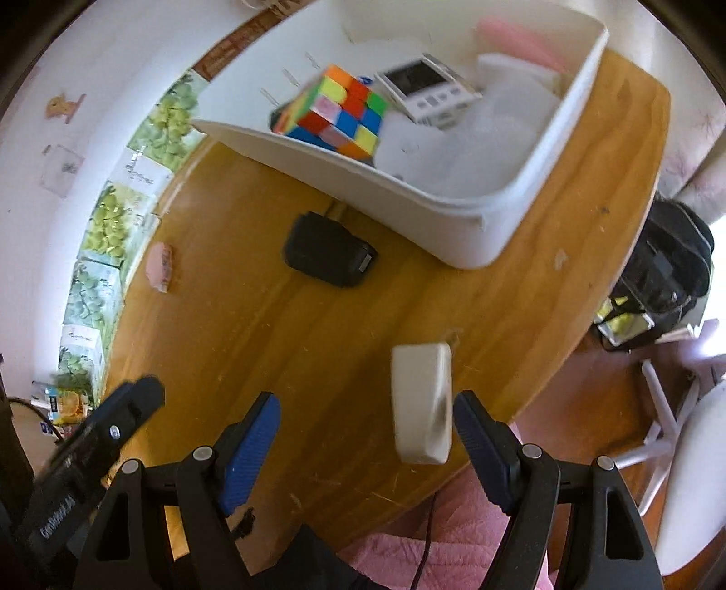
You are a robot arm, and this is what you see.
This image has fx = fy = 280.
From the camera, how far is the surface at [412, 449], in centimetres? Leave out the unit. 10.6
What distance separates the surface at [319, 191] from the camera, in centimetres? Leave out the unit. 19.8
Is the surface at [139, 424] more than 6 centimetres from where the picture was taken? Yes
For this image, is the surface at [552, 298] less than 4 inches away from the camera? No
